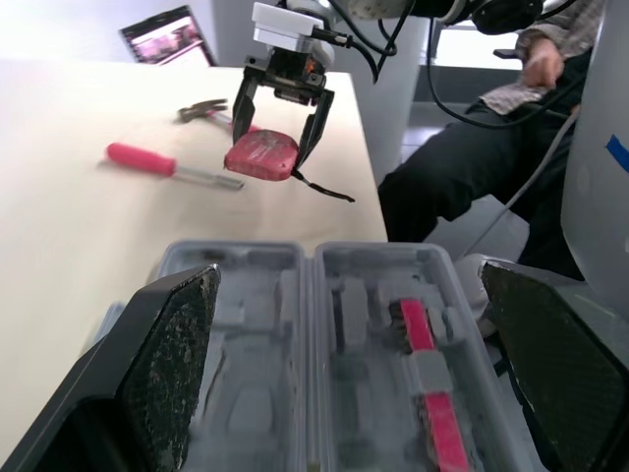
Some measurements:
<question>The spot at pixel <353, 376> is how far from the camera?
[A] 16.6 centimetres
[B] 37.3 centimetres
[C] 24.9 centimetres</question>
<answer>C</answer>
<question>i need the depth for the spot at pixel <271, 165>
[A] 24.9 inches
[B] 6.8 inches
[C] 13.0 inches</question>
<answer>C</answer>
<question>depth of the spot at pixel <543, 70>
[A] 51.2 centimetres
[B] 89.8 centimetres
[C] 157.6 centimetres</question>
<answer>B</answer>
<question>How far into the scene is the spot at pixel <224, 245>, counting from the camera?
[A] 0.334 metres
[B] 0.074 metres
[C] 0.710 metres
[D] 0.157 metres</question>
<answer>A</answer>
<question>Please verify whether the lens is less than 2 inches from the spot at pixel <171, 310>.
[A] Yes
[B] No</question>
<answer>B</answer>
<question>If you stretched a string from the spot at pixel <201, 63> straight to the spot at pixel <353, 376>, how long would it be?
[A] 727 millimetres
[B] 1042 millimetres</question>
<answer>B</answer>
